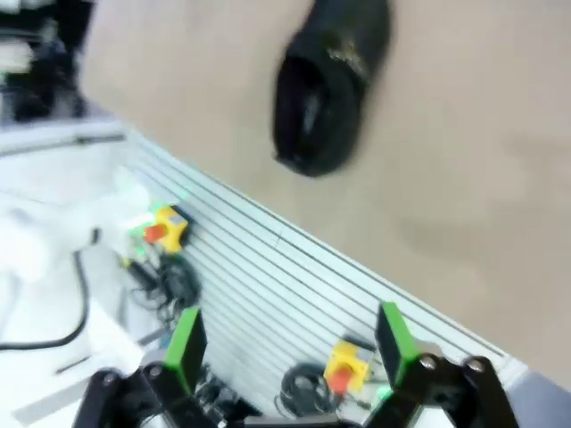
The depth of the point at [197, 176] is 69.1 centimetres.
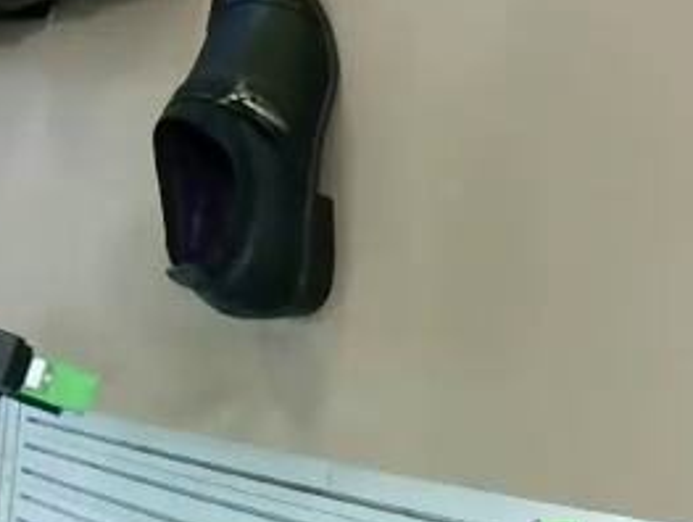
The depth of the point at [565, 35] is 52.1 centimetres.
